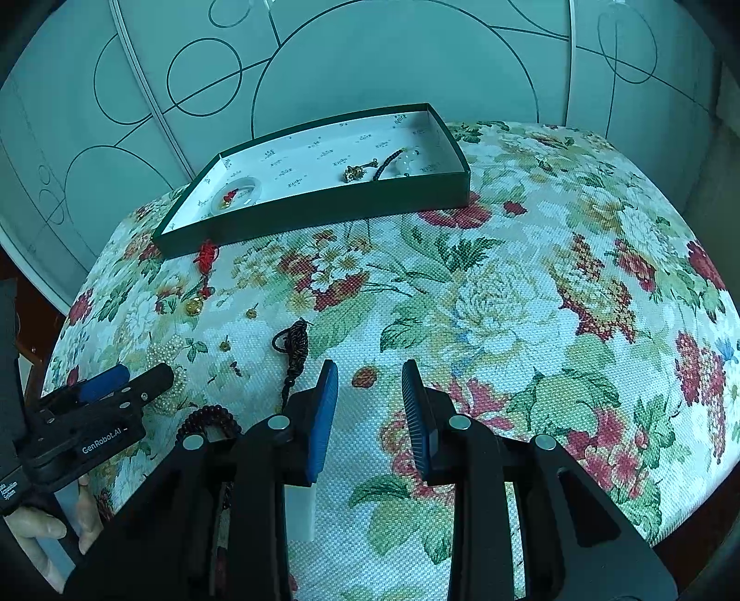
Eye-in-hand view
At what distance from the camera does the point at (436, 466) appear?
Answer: about 6.6 centimetres
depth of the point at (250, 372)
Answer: about 16.9 centimetres
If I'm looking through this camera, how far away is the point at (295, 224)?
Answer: about 24.2 centimetres
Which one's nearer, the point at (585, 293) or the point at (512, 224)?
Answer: the point at (585, 293)
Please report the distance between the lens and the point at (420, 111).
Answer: about 32.8 centimetres
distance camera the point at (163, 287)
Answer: about 24.6 centimetres
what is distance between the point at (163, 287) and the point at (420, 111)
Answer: about 38.9 centimetres
